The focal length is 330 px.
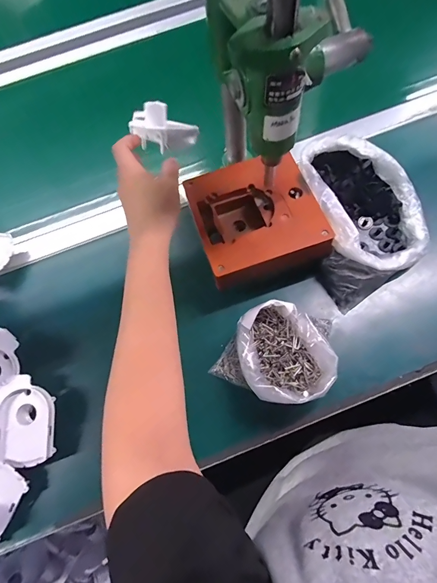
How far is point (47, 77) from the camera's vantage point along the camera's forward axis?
40.62 inches

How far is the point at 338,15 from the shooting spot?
0.924 ft

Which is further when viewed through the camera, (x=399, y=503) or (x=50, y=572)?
(x=50, y=572)

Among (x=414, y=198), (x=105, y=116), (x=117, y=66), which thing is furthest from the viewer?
(x=105, y=116)

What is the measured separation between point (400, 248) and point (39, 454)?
1.676 feet

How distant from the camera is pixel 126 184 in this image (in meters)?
0.334

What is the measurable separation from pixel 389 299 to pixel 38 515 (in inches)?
19.42

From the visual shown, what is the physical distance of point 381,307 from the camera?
1.378 ft

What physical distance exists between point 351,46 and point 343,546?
0.376 meters

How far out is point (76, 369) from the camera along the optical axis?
1.403 ft

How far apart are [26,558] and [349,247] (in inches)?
28.26

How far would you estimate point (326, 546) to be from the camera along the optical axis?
0.693 feet

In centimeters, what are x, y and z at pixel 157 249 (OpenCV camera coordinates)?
(-6.1, -4.2, 32.7)

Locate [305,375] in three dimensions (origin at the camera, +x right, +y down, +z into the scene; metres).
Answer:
(0.095, 0.092, 0.361)

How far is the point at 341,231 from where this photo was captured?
40.1 cm

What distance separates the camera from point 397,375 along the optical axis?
0.388m

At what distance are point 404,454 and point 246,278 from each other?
0.257 m

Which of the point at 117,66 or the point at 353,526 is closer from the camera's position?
the point at 353,526

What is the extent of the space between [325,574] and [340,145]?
1.528 feet

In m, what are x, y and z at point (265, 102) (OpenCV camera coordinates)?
(0.038, -0.153, 0.266)

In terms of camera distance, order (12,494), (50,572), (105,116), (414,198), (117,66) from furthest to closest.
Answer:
(105,116), (117,66), (50,572), (414,198), (12,494)

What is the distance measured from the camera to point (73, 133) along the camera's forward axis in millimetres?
1192

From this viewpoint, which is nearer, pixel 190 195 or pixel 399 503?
pixel 399 503
